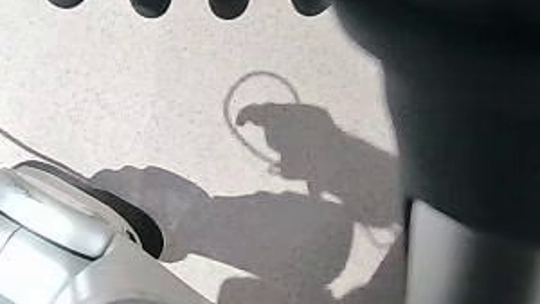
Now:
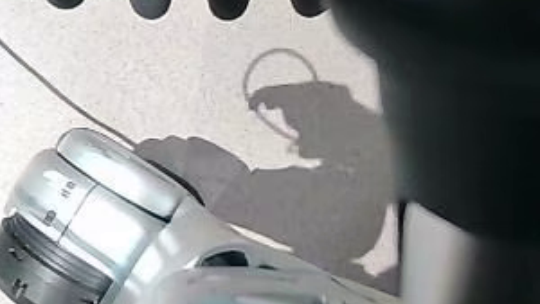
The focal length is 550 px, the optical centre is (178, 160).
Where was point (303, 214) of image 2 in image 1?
[264, 240]
